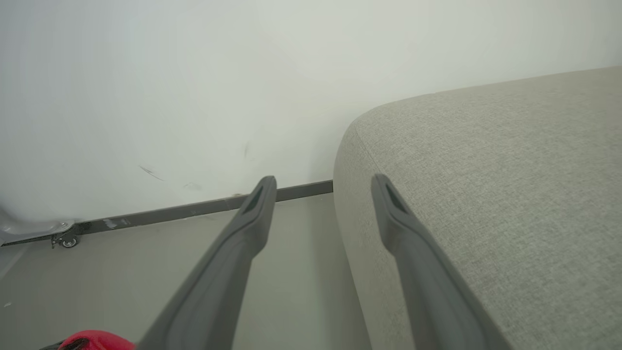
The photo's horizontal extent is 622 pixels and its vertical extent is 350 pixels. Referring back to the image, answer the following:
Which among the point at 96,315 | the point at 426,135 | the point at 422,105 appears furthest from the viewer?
the point at 96,315

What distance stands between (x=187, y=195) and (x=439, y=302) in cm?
77.3

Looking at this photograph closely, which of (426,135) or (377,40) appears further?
(377,40)

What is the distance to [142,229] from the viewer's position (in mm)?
737

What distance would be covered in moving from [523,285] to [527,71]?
0.669 m

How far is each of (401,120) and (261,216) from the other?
28.3 centimetres

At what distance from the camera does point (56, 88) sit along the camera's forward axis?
499 millimetres

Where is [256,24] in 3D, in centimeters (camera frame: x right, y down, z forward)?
(-11.3, -33.2, 46.8)

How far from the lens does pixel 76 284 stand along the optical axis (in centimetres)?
60.6

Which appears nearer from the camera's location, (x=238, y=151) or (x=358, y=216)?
(x=358, y=216)

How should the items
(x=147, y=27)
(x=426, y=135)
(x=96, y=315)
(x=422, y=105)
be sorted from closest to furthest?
(x=426, y=135) < (x=422, y=105) < (x=147, y=27) < (x=96, y=315)

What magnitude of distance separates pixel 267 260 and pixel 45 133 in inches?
24.65

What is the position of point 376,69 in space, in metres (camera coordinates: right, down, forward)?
(0.141, -0.279, 0.541)

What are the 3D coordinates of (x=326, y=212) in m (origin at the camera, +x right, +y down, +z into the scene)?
(0.039, 0.055, 0.711)

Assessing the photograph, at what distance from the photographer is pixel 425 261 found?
70 mm

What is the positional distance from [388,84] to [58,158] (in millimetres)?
856

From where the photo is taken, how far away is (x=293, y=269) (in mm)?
580

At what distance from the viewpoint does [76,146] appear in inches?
22.97

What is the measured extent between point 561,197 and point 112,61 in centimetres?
72.8

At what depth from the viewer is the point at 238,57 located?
1.649 ft

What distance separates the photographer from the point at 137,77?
0.505 m

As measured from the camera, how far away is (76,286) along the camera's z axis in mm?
601

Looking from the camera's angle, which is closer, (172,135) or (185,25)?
(185,25)
